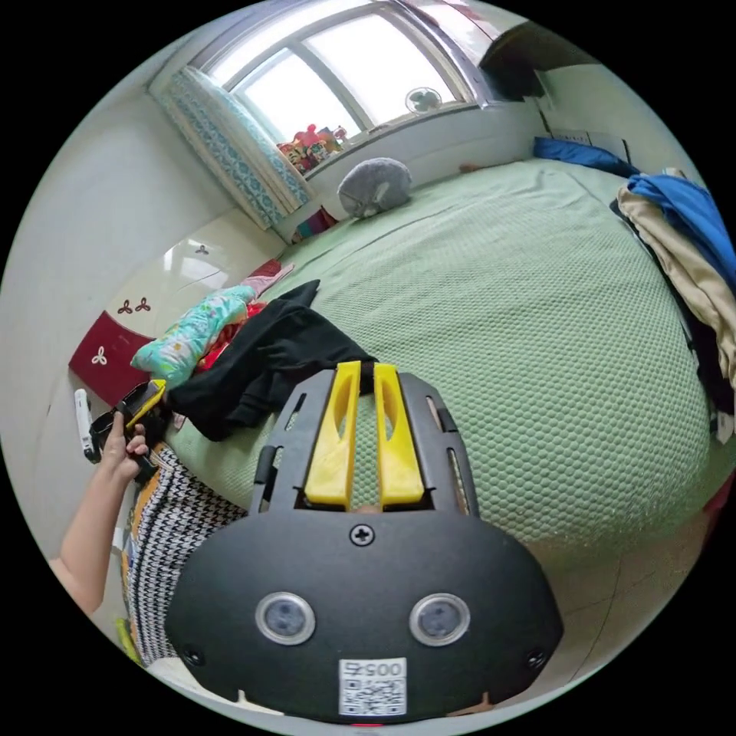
**Depth of the grey cushion from the viewer? Give it in centimetres. No need to be exact.**
approx. 83 centimeters

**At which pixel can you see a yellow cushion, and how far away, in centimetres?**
not visible

**When you look at this photo, can you tell me which of the two, the shirt at pixel x=261, y=360 or the spot at pixel x=443, y=211, is positioned farther away from the camera that took it?**
the spot at pixel x=443, y=211

